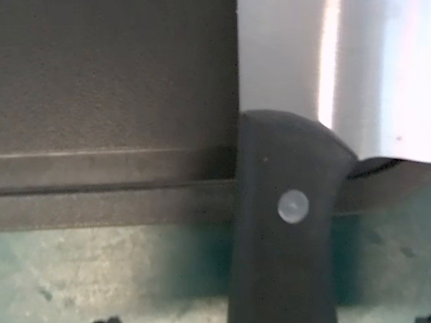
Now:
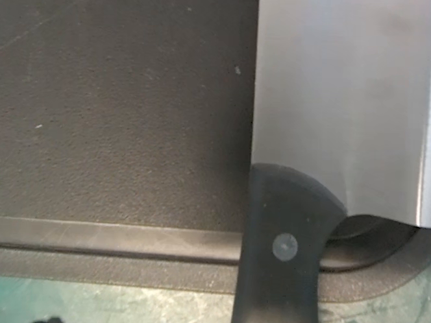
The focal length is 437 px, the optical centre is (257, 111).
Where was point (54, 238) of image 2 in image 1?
out of view
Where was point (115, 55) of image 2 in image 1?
out of view
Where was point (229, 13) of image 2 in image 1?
out of view
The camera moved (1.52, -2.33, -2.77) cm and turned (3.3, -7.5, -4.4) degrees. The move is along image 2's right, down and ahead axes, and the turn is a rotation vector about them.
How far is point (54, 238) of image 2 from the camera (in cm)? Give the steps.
In image 1: out of view, so can't triangulate
Depth by eye ≈ 16.1 cm
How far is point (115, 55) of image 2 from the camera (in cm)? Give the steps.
In image 1: out of view, so can't triangulate
Depth by eye ≈ 15.9 cm
